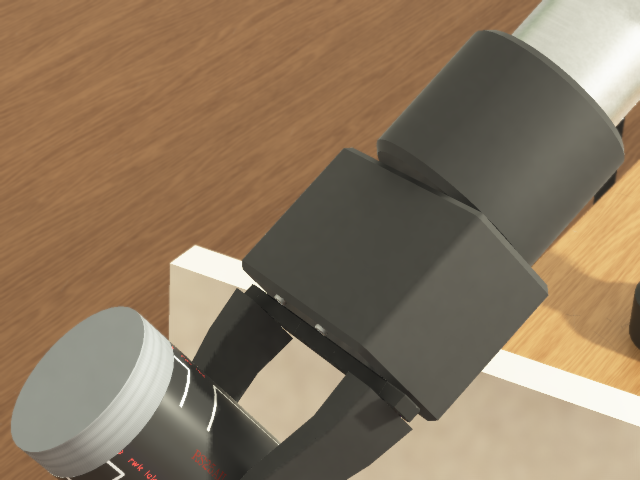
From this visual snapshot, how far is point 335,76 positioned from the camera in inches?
127.19

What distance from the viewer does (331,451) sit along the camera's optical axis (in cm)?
58.8

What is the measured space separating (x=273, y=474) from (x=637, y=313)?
56.1 cm

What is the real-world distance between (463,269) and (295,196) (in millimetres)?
2224

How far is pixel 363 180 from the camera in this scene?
64.8 centimetres

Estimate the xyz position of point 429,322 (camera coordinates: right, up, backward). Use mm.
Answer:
(36, -27, -591)

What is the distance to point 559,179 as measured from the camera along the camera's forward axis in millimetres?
617

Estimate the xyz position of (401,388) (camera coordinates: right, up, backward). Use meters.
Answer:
(0.027, -0.049, -0.594)

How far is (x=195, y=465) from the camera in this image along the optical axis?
1.942 ft

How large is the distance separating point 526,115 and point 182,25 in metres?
2.833

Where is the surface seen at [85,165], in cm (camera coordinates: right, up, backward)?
(-37.5, 11.9, -286.6)

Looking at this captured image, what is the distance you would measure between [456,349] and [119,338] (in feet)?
0.368

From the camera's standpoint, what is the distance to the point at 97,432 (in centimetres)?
57.4

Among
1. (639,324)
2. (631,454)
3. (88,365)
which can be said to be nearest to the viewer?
(88,365)

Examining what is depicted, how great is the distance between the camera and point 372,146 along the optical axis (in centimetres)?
298.5

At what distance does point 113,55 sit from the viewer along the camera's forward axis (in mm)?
3258

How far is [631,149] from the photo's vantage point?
3030 millimetres

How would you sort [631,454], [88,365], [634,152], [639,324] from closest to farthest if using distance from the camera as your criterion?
[88,365]
[631,454]
[639,324]
[634,152]

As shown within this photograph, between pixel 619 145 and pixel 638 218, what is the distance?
0.658m

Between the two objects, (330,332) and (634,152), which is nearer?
(330,332)

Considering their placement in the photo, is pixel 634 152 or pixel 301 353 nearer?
pixel 301 353

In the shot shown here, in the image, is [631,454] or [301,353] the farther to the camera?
[301,353]

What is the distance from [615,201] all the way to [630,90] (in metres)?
0.670
